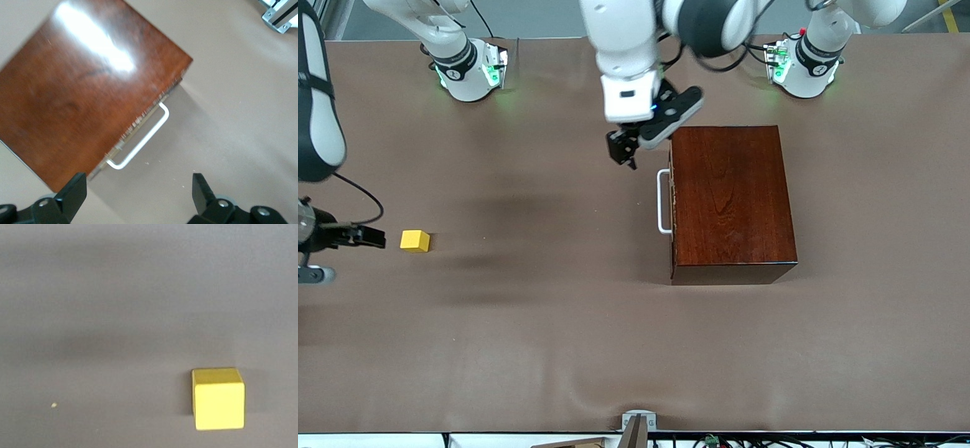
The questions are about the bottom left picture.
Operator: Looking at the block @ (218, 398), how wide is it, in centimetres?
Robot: 5.4
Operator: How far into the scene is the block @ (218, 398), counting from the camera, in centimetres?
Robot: 41.6
